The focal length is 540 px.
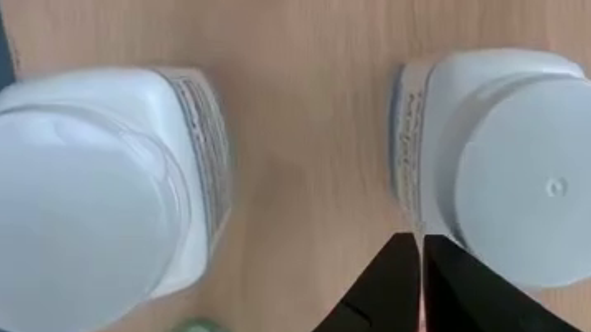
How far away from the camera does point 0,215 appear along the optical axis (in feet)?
0.303

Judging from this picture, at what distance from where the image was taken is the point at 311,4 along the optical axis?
16.5 centimetres

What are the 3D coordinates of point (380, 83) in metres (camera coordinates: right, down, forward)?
(0.027, -0.026, 0.169)

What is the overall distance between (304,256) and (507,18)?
10.2cm

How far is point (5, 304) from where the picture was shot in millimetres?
95

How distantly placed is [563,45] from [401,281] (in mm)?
125

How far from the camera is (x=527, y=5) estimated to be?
0.536ft

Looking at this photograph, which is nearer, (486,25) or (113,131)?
(113,131)

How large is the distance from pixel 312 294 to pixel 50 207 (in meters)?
0.107

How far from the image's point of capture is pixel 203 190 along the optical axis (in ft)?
0.403

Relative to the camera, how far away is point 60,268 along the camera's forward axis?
9.4 cm

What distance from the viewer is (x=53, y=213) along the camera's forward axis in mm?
92

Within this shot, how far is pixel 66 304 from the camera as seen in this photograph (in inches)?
3.73

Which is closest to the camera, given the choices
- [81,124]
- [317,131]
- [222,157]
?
[81,124]

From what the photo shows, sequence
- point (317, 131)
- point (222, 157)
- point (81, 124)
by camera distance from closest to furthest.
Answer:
1. point (81, 124)
2. point (222, 157)
3. point (317, 131)

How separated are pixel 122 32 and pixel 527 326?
0.472ft

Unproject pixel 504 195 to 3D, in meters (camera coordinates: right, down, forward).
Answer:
(0.039, 0.006, 0.095)

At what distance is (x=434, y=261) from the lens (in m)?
0.089

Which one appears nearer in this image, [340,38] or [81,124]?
[81,124]

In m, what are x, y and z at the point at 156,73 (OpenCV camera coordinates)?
(-0.028, -0.019, 0.117)

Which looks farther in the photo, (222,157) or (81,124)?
(222,157)

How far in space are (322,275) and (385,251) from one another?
0.090 m

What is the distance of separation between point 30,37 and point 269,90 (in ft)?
0.231
